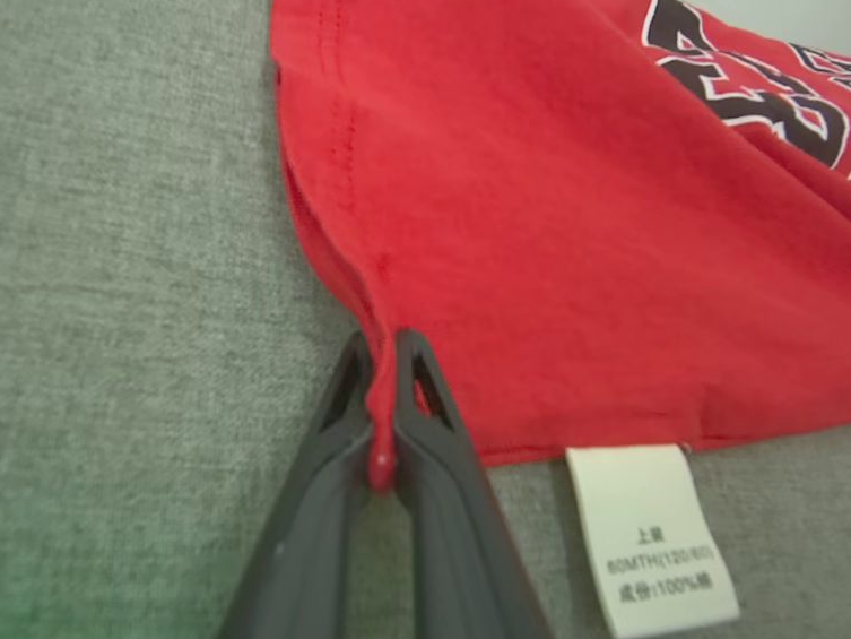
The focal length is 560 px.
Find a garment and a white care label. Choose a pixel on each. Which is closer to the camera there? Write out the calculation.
Garment: pixel (709, 236), depth ≈ 15.1 cm
White care label: pixel (663, 581), depth ≈ 9.4 cm
Compare the depths: 9.4 < 15.1
Closer to the camera: white care label
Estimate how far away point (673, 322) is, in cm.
12.9
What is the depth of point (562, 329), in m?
0.119
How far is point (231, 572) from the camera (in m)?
0.079
